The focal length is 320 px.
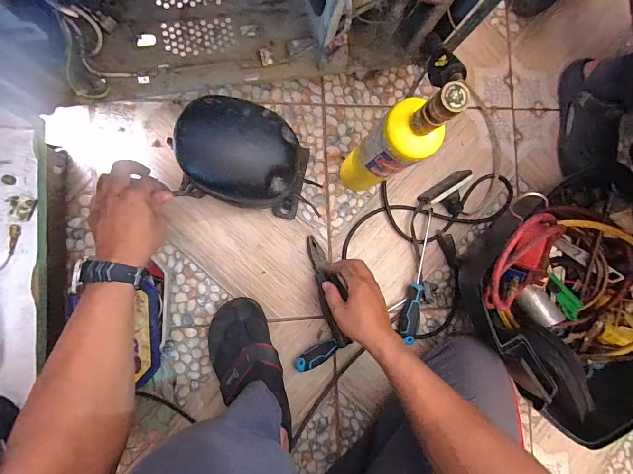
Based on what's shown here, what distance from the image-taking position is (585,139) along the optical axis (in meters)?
0.600

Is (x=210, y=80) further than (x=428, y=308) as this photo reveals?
No

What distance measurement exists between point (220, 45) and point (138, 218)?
11.60 inches

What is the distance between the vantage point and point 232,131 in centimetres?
41.2

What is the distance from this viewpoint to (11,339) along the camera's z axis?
427 mm

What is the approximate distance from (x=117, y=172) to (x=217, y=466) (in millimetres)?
373

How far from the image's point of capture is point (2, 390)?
1.375 feet

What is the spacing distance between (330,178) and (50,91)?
42.6 cm

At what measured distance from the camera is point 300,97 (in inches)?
24.29

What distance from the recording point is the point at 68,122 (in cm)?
53.8

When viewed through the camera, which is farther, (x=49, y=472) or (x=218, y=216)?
(x=218, y=216)

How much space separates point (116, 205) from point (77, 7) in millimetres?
272

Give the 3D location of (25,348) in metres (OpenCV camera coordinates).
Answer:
(-0.385, 0.147, 0.429)

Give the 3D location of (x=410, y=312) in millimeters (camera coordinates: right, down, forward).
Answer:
(174, 140, 601)

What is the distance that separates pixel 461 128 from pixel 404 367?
49.8 centimetres

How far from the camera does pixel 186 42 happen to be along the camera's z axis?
489 millimetres

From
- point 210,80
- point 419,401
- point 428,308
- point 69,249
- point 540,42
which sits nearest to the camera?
point 419,401

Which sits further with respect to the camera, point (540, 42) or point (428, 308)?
point (540, 42)

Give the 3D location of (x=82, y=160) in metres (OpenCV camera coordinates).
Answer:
(-0.396, -0.129, 0.547)

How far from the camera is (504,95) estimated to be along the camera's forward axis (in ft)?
2.229

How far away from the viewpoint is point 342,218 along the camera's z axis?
61.8 centimetres

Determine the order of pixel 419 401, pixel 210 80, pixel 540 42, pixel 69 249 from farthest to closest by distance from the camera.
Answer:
1. pixel 540 42
2. pixel 69 249
3. pixel 210 80
4. pixel 419 401

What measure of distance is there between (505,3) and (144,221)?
2.654 ft
